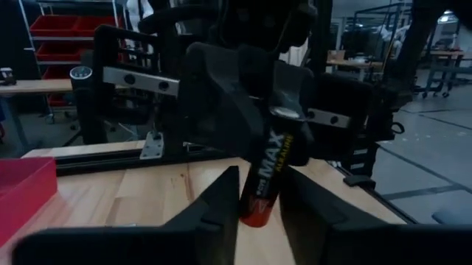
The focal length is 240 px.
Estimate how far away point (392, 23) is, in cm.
417.3
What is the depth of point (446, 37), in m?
4.376
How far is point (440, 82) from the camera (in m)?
4.685
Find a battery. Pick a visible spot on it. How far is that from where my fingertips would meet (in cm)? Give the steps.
Where the fingertips would meet: pixel (259, 176), depth: about 11.0 cm
Battery: pixel (261, 190), depth: about 9.4 cm
Ahead = object depth - fingertip depth = 9.4 - 11.0 = -1.6 cm
Right of the fingertips: about -0.1 cm
Down from the fingertips: about 0.3 cm
Straight-line distance = sqrt(ahead^2 + right^2 + down^2) = sqrt((-1.6)^2 + (-0.1)^2 + 0.3^2) = 1.6 cm
